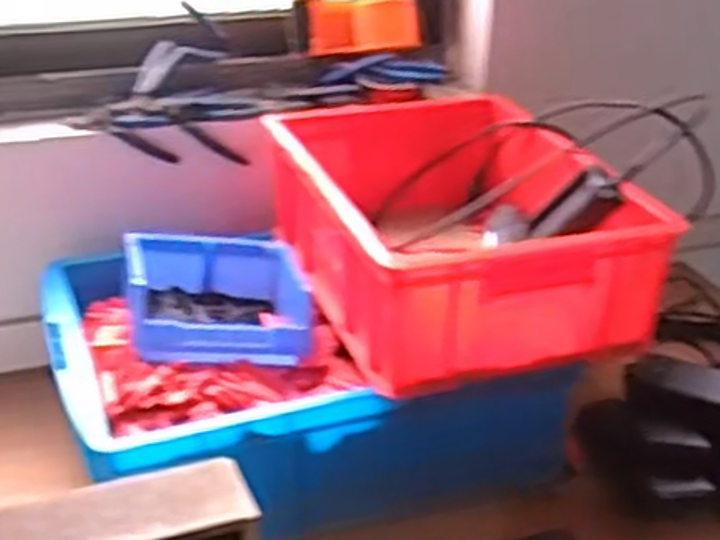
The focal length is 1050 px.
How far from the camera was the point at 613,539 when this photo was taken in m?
1.05

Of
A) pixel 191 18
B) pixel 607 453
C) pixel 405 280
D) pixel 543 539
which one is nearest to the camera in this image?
pixel 405 280

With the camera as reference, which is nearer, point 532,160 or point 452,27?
point 532,160

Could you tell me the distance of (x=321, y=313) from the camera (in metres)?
1.06

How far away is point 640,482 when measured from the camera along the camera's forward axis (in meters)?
1.09

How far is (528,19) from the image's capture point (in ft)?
4.07

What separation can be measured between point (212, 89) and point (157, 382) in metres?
0.40

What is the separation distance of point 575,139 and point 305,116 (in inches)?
11.79

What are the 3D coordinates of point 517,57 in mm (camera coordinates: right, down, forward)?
(188, -254, 1267)

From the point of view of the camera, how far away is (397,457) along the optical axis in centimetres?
100.3

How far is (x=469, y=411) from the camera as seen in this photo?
1019 mm

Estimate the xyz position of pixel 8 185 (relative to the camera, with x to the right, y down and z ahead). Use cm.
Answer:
(-38.8, -9.3, 115.2)

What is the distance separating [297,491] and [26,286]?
0.44m

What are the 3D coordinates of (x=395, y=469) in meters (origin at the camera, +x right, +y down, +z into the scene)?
(0.034, 0.194, 1.011)

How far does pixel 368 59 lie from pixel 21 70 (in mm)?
402

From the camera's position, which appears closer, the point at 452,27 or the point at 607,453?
the point at 607,453

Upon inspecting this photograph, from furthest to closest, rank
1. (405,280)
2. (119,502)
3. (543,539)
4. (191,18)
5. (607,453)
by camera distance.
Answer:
(191,18) → (607,453) → (543,539) → (405,280) → (119,502)

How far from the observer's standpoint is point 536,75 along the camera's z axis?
49.36 inches

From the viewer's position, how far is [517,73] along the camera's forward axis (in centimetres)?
127.1

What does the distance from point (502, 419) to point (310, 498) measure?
8.42 inches

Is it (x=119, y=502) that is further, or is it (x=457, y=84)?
(x=457, y=84)

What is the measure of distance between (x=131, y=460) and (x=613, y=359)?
0.59 m

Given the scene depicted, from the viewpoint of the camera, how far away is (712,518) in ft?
3.48
